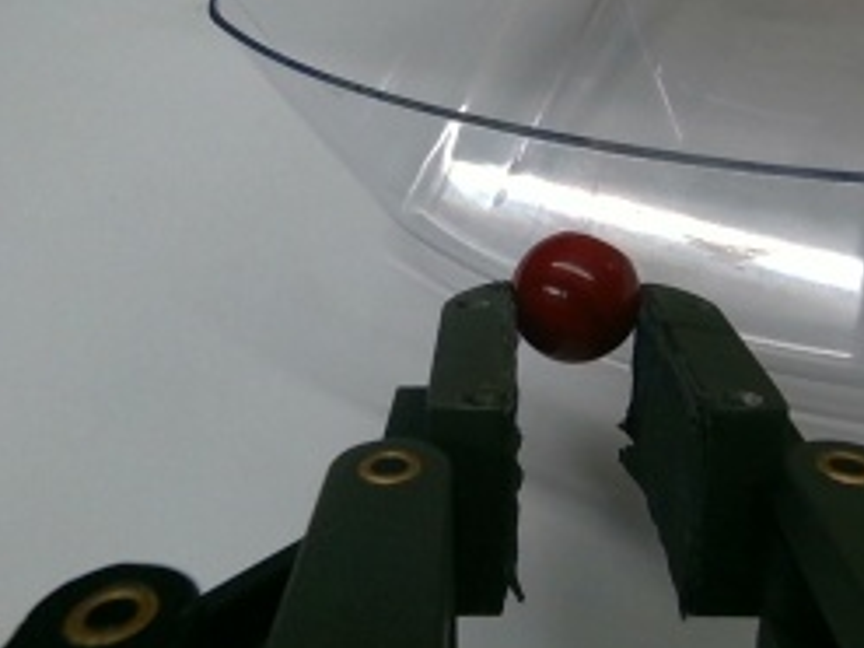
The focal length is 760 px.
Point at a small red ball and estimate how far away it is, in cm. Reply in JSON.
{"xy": [571, 274], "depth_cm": 9.4}
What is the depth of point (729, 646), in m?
0.106
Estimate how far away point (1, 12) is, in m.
0.277
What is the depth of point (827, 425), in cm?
12.1
